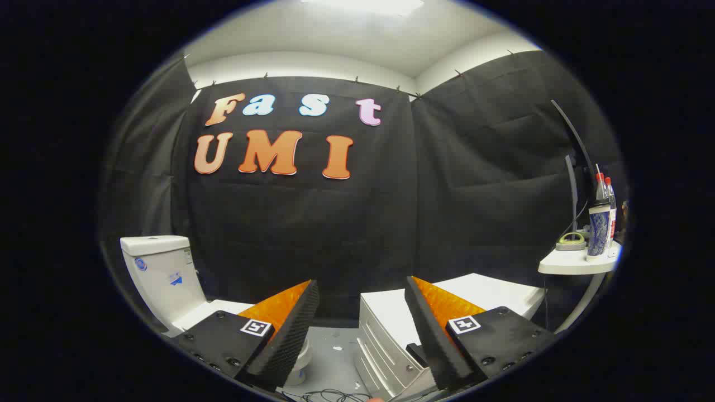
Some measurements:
1. Q: distance between the black cloth wall at (313, 224) and pixel (479, 208)?
104 centimetres
2. How far is pixel (356, 319) to pixel (287, 231)?
87 centimetres
3. Could you estimate how far the black cloth wall at (313, 224) is from the camera?
113 centimetres
